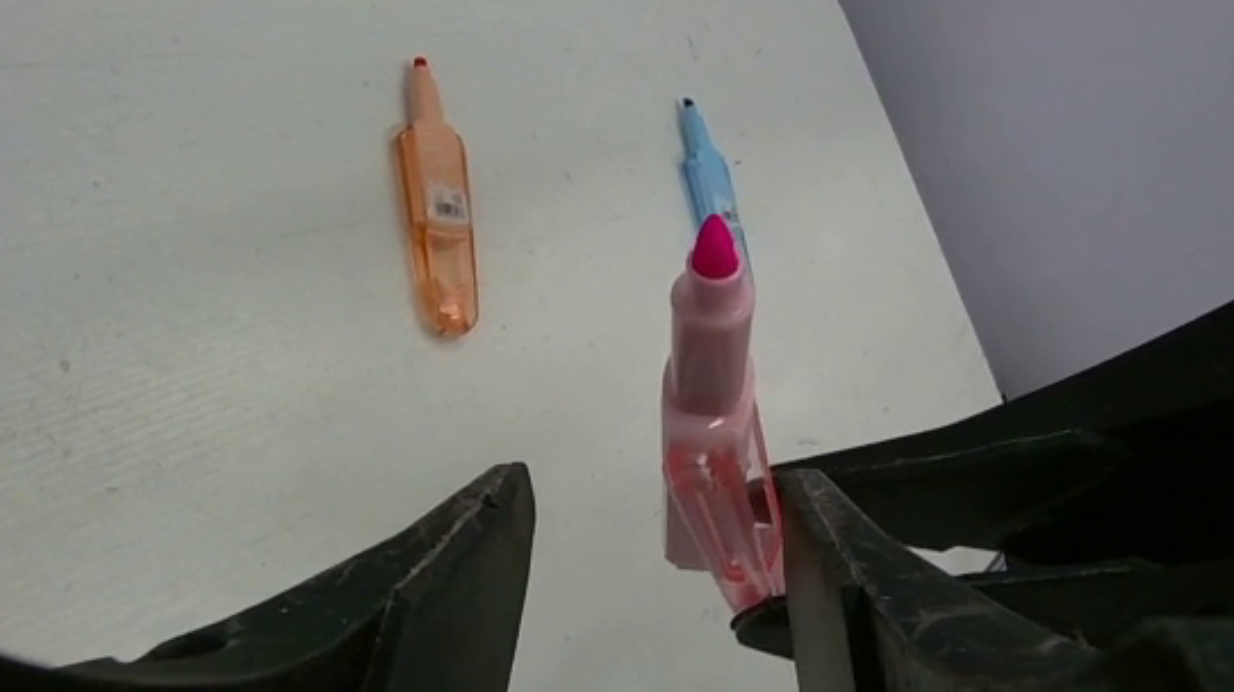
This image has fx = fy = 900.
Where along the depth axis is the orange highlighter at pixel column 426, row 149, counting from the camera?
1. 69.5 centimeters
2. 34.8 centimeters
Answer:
2.
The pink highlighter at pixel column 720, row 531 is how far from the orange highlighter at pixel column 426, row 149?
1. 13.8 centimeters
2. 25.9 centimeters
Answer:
2.
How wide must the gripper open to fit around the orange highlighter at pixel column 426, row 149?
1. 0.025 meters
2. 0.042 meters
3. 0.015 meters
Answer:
1.
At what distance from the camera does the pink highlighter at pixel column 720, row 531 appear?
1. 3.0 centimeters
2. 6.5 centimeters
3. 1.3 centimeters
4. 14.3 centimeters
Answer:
4.
